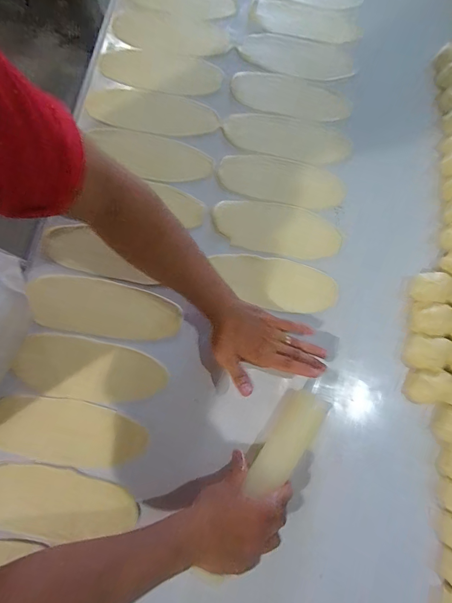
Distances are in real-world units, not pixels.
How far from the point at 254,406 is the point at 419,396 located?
25.4cm

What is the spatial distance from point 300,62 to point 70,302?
24.80 inches

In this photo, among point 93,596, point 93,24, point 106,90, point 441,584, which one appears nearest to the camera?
point 93,596

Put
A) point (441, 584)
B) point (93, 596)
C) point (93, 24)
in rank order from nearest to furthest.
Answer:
point (93, 596)
point (441, 584)
point (93, 24)

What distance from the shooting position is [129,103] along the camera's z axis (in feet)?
2.126

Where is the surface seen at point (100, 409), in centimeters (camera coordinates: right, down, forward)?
(-18.3, 15.7, 49.8)

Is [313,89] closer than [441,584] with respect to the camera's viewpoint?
No

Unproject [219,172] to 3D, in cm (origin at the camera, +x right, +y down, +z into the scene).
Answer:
(-1.1, -22.3, 60.4)

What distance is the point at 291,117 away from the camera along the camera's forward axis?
655 mm

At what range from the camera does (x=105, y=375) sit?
0.512m

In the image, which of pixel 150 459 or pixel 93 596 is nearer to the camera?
pixel 93 596

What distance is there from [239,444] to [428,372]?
0.305 metres

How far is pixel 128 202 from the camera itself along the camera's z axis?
0.405 meters

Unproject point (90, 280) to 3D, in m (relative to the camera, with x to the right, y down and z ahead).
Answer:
(-0.213, -0.032, 0.546)

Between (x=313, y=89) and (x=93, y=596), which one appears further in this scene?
(x=313, y=89)

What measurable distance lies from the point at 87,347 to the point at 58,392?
0.074 m

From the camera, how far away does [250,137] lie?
633 mm

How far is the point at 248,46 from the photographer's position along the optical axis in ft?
2.246

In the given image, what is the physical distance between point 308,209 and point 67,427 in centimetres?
51.3

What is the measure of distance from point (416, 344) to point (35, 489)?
0.606 m

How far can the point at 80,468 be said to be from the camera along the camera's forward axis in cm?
47.6

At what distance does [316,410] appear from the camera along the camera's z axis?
49.8 cm

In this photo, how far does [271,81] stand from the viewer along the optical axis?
674 millimetres
